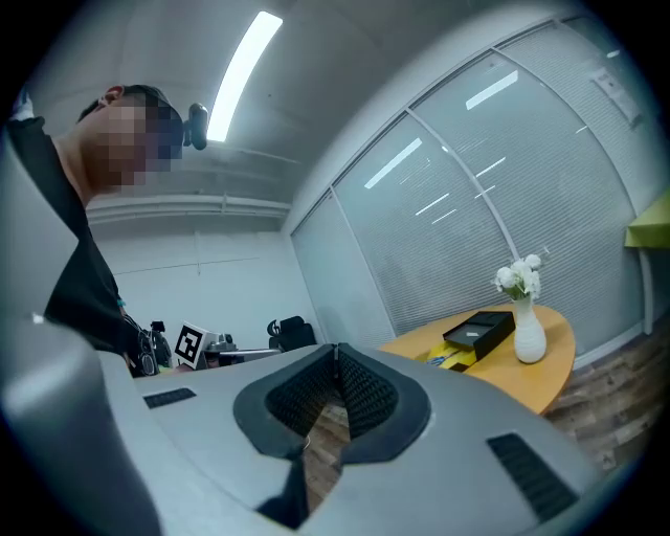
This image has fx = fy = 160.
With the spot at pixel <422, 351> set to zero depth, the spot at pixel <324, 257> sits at 4.1 ft.
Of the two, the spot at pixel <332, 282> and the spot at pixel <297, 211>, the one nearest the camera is the spot at pixel <332, 282>.
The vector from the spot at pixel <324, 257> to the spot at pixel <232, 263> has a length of 4.3 ft.
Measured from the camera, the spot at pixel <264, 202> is 6.9 ft away.
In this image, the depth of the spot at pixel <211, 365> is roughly 0.6 ft.
